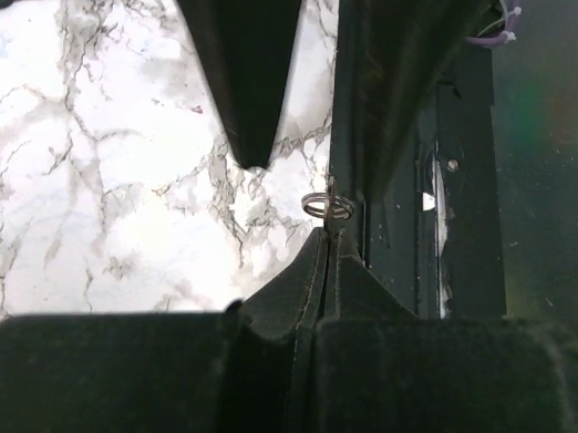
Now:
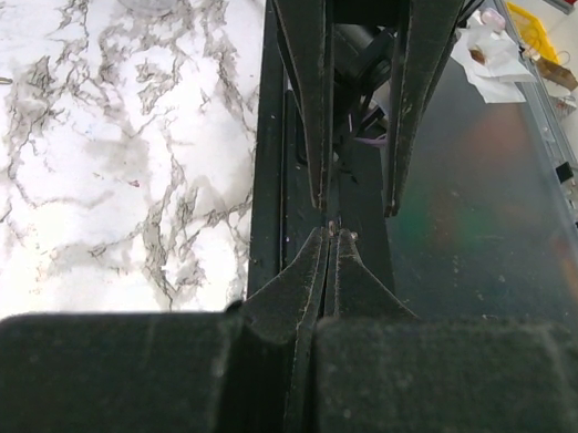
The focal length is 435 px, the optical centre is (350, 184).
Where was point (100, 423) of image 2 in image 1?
on the gripper
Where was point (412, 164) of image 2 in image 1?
[533, 69]
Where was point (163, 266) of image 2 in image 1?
[231, 205]
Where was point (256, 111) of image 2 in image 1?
[336, 9]
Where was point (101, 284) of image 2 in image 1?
[167, 225]
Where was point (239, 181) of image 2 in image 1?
[316, 100]
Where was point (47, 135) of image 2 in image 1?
[101, 57]
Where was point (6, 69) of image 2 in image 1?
out of view
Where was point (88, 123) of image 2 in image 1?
[143, 39]
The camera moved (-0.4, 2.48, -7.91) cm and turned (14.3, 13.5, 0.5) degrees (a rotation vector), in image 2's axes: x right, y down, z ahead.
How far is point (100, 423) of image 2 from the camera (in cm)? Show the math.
In image 1: it moves with the camera, so can't triangulate
Estimated depth ≈ 2.9 cm
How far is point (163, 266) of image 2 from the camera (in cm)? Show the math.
In image 1: (231, 205)
Lens distortion: small
Without the rotation = (231, 205) rotated by (-14.3, -13.5, -0.5) degrees = (102, 328)
Disparity in y = 328 − 266 = 62 px
Pixels from centre = 328 − 184 = 144 px
Depth = (focal length × move down − pixels from centre × move ahead) / disparity = (435 × 2.48 − 144 × (-7.91)) / 62 = (1078.8 − (-1139.04)) / 62 = 2217.84 / 62 = 35.8 cm
